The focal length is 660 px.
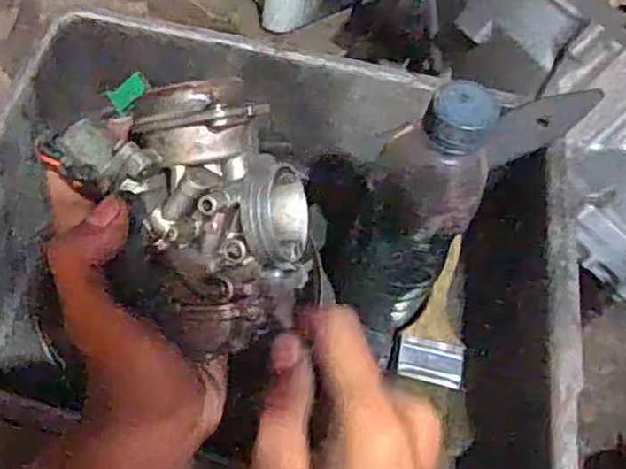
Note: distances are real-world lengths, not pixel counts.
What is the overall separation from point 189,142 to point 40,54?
0.245m

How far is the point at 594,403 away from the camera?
95.6cm

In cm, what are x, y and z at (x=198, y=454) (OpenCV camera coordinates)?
(-5.9, 10.8, 32.7)

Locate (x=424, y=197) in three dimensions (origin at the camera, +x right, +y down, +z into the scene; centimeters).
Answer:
(5.5, -2.0, 36.8)

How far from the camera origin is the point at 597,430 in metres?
0.945

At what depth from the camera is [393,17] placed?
1121 millimetres

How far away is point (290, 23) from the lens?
44.15 inches

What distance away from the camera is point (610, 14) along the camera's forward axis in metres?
1.052

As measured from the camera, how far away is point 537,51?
0.649 m

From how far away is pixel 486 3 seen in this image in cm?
65.6

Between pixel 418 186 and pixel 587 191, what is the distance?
32.6 cm

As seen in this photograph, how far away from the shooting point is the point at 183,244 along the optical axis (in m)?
0.272

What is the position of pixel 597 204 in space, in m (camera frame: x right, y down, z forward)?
(0.240, -0.029, 0.640)

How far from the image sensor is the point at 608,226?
639mm
